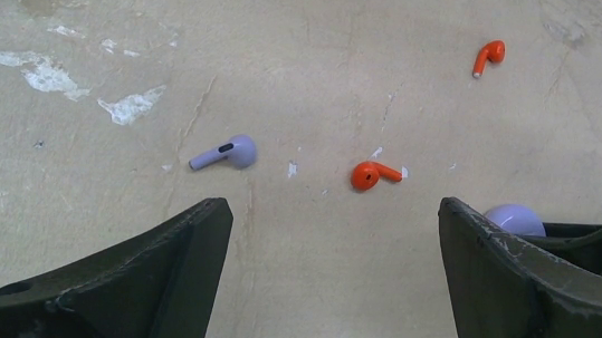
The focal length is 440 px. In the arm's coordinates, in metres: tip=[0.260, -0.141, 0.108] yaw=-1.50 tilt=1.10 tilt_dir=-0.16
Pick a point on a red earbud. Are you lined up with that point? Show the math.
Red earbud: pixel (494, 51)
Going straight down, the gripper lands at: (267, 217)
Error right in the image ~ 0.150 m
Error up in the image ~ 0.115 m
Image right, in the arm's axes = (cos(yaw), sin(yaw)) = (cos(-1.50), sin(-1.50)) = (0.071, -0.997)
Image up, in the arm's axes = (-sin(yaw), cos(yaw)) = (0.997, 0.071)
Move = error right * image right + error up * image up = 0.150 * (0.071, -0.997) + 0.115 * (0.997, 0.071) = (0.125, -0.141) m
New position = tip + move = (0.260, -0.141) + (0.125, -0.141) = (0.385, -0.282) m
Distance to move = sqrt(0.125**2 + (-0.141)**2) = 0.188 m
Lined up (within 0.02 m)? 0.188 >= 0.02, so no
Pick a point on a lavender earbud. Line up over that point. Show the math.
Lavender earbud: pixel (240, 150)
Going straight down, the gripper lands at: (267, 217)
Error right in the image ~ -0.018 m
Error up in the image ~ 0.033 m
Image right, in the arm's axes = (cos(yaw), sin(yaw)) = (cos(-1.50), sin(-1.50)) = (0.071, -0.997)
Image up, in the arm's axes = (-sin(yaw), cos(yaw)) = (0.997, 0.071)
Move = error right * image right + error up * image up = -0.018 * (0.071, -0.997) + 0.033 * (0.997, 0.071) = (0.032, 0.020) m
New position = tip + move = (0.260, -0.141) + (0.032, 0.020) = (0.292, -0.121) m
Distance to move = sqrt(0.032**2 + 0.020**2) = 0.038 m
Lined up before the move (within 0.02 m)? 0.038 >= 0.02, so no
